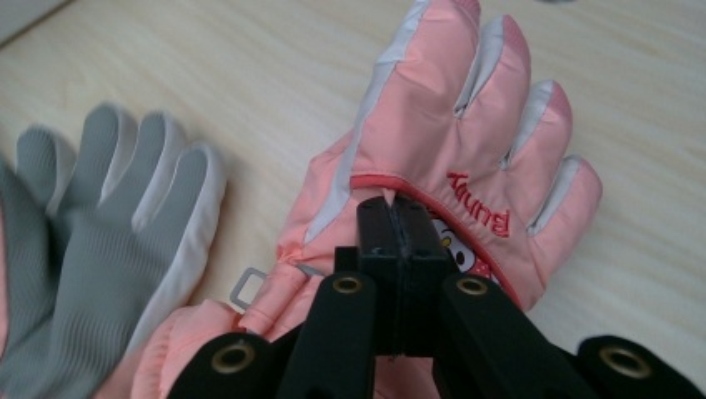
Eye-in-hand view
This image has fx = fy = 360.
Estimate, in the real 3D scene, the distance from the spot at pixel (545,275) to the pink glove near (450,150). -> 6.1 cm
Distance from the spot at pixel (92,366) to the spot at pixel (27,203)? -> 7.7 cm
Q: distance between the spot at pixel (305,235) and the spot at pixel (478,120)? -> 7.2 cm
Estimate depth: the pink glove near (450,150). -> 12.1 cm
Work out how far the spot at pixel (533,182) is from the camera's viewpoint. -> 13.7 cm
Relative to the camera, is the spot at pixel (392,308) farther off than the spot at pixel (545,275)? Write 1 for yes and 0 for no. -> 0
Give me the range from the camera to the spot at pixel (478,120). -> 12.5 cm
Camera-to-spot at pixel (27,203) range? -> 15.6 cm
